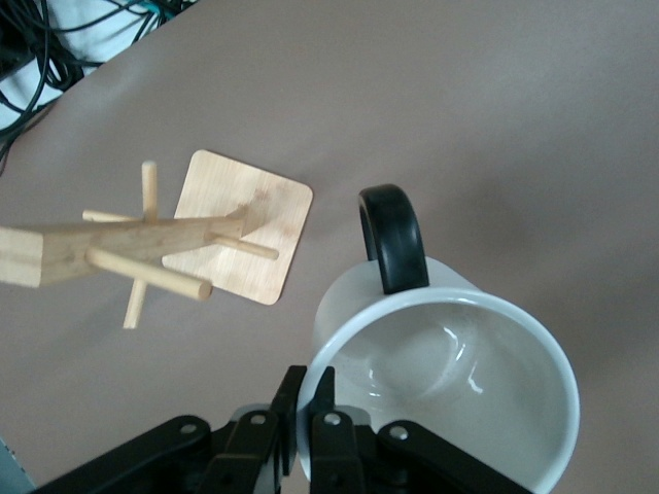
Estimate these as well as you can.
### depth check: the point at (x=514, y=140) vs the point at (x=390, y=351), which is farther
the point at (x=514, y=140)

### Which has the larger distance to the camera, the point at (x=51, y=267) or the point at (x=420, y=66)?
the point at (x=420, y=66)

### I'd like the distance from the camera to the point at (x=81, y=136). [cm] Round it. Don't use digits.
fifty-two centimetres

### camera to the point at (x=443, y=192) distance pls
[cm] Round it. Don't use digits.
fifty centimetres

### Give the depth of the point at (x=445, y=154) relative to the camera. [cm] Round it. Don't use digits.
forty-nine centimetres

### What is the distance between the point at (x=81, y=136) and the point at (x=420, y=66), measured point to point (cm)? Round it. Don't use digits.
forty-four centimetres

